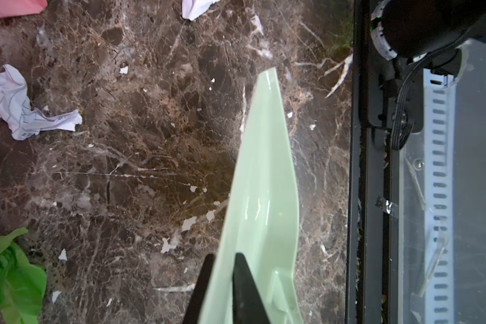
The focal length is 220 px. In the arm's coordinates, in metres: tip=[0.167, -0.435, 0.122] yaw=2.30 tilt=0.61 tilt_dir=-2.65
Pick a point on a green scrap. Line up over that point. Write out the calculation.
Green scrap: pixel (3, 275)
Where the gripper would land: (202, 215)
Error right in the image ≈ -0.141 m
Error up in the image ≈ -0.031 m
Image right, in the arm's axes = (cos(yaw), sin(yaw)) = (cos(2.30), sin(2.30)) = (-0.666, 0.746)
Image up, in the arm's axes = (-sin(yaw), cos(yaw)) = (-0.746, -0.666)
Move = error right * image right + error up * image up = -0.141 * (-0.666, 0.746) + (-0.031) * (-0.746, -0.666) = (0.117, -0.085) m
Target = tip + move = (0.167, -0.435) + (0.117, -0.085) = (0.284, -0.520) m
Distance to move = sqrt(0.117^2 + (-0.085)^2) = 0.145 m
Lined up already (within 0.02 m)? 0.145 >= 0.02, so no
